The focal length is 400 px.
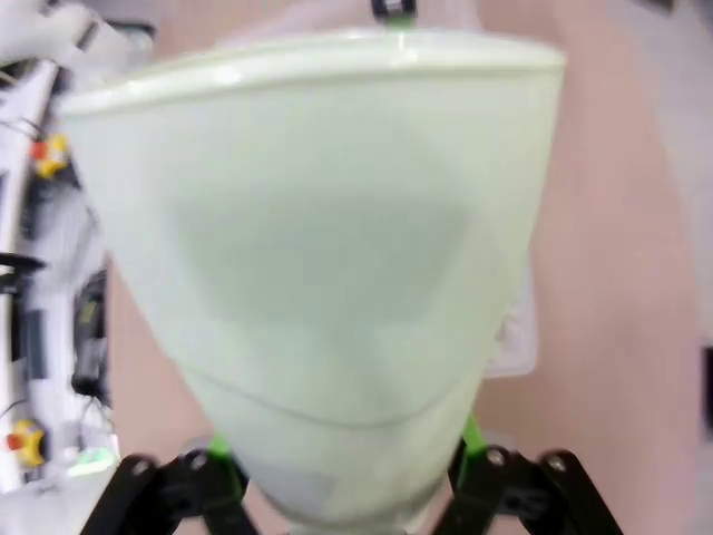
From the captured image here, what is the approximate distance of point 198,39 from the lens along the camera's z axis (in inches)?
17.24

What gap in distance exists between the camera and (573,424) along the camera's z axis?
10.46 inches

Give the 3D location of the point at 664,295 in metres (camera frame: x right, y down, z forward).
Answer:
(0.240, 0.010, 0.255)

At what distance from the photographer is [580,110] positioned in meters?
0.292

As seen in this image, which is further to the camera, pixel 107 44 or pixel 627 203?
pixel 107 44

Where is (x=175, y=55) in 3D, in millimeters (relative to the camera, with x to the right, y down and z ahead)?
(-249, -308, 446)

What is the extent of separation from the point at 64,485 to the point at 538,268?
687 mm

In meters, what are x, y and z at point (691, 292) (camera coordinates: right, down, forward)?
(0.267, 0.007, 0.247)

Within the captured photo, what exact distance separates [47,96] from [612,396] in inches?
49.59

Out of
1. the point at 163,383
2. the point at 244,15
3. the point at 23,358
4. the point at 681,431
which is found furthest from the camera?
the point at 23,358

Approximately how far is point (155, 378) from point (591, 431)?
410 millimetres

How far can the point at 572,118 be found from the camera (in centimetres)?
29.4

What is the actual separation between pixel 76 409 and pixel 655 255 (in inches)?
35.09

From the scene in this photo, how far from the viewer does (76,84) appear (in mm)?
568

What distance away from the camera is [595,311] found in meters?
0.272

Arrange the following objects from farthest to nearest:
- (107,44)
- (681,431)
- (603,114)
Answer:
(107,44) > (603,114) > (681,431)

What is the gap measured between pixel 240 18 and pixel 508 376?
504 millimetres

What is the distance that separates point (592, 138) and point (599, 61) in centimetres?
9.0

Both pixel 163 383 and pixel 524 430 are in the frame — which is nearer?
pixel 524 430

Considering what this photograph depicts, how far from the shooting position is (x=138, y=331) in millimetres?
394

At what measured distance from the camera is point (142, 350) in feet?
1.280

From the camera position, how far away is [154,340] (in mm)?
386

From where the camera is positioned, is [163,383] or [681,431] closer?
[681,431]
